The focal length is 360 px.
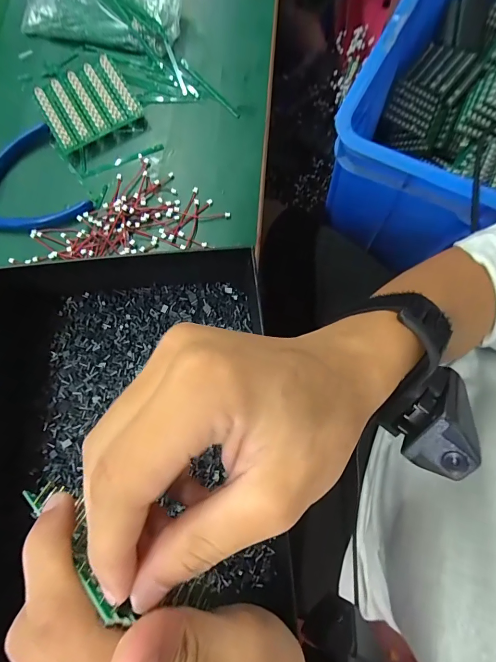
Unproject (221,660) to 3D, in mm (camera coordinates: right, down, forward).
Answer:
(-9, 109, 119)

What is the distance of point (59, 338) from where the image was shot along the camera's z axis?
0.27 metres

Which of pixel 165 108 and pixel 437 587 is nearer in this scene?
pixel 437 587

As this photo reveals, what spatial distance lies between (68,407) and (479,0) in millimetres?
887

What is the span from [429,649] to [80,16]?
2.095 feet

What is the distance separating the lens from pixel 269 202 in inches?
28.25

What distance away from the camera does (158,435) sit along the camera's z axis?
10.0cm

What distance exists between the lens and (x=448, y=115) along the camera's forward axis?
0.62 meters

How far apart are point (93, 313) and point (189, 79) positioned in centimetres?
26.9

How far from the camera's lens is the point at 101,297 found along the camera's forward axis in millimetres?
276

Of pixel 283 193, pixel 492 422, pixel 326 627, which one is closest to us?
pixel 326 627

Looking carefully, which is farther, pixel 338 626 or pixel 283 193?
pixel 283 193

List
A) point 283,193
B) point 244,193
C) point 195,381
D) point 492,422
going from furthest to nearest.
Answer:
point 283,193 > point 244,193 > point 492,422 > point 195,381

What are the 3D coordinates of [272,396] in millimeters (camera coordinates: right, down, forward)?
(8, 20, 109)

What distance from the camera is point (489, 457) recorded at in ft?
0.86

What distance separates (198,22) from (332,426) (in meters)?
0.49

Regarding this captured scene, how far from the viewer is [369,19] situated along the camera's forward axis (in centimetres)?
94.1

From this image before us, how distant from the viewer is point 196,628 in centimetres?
11.8

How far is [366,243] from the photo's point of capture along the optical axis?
1.821 feet

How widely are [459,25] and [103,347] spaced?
79.8cm

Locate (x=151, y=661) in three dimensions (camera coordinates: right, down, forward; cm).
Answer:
(-2.7, 9.2, 10.0)

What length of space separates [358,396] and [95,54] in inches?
17.77
